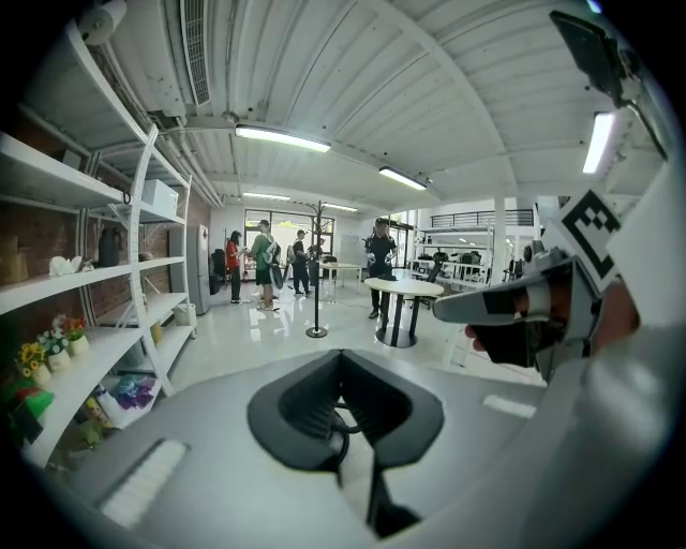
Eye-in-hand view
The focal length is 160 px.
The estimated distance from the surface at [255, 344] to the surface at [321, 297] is 208cm.
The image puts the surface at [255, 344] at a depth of 158cm.
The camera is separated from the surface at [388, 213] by 494cm.
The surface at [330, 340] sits 181cm from the camera.
